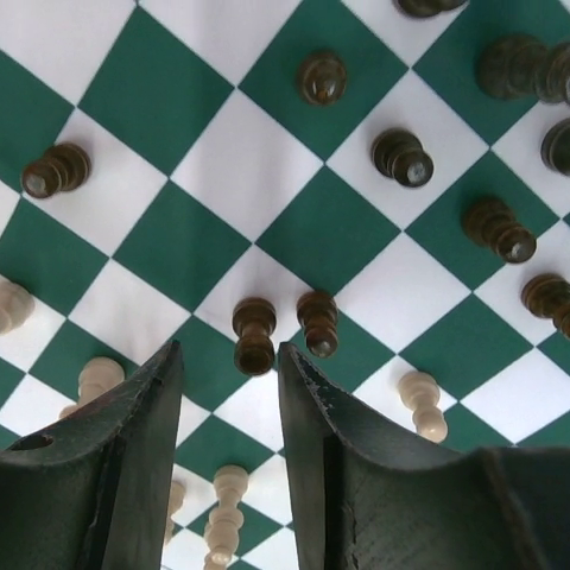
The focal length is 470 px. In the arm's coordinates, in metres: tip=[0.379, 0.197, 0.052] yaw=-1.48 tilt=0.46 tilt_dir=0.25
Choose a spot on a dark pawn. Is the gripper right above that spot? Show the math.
Dark pawn: at (549, 297)
Going straight down, the gripper lands at: (235, 324)
Offset right in the picture ≈ 0.108 m
Offset up in the picture ≈ 0.014 m
Picture right, in the arm's axes = (cos(yaw), sin(yaw)) = (cos(-1.48), sin(-1.48)) = (0.091, -0.996)
Picture up, in the arm's axes = (-sin(yaw), cos(yaw)) = (0.996, 0.091)
Move = offset right × picture right + offset up × picture up = 0.108 × (0.091, -0.996) + 0.014 × (0.996, 0.091) = (0.024, -0.106) m
Target = tip + move = (0.379, 0.197) + (0.024, -0.106) = (0.403, 0.091) m
Length of the move = √(0.024² + (-0.106)²) = 0.109 m
Lined up (within 0.02 m)? 0.109 ≥ 0.02, so no
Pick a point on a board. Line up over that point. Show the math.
Board: at (230, 190)
Going straight down, the gripper lands at: (235, 324)
Offset right in the picture ≈ -0.003 m
Offset up in the picture ≈ 0.045 m
Picture right, in the arm's axes = (cos(yaw), sin(yaw)) = (cos(-1.48), sin(-1.48)) = (0.091, -0.996)
Picture up, in the arm's axes = (-sin(yaw), cos(yaw)) = (0.996, 0.091)
Move = offset right × picture right + offset up × picture up = -0.003 × (0.091, -0.996) + 0.045 × (0.996, 0.091) = (0.045, 0.007) m
Target = tip + move = (0.379, 0.197) + (0.045, 0.007) = (0.424, 0.204) m
Length of the move = √(0.045² + 0.007²) = 0.046 m
Lined up already (within 0.02 m)? 0.046 ≥ 0.02, so no
